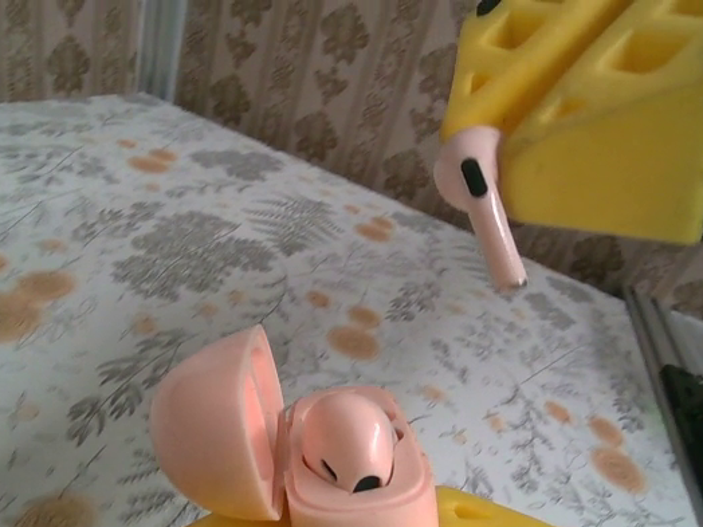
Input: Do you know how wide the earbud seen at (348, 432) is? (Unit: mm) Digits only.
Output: 13
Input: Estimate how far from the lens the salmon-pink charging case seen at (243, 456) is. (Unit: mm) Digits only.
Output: 66
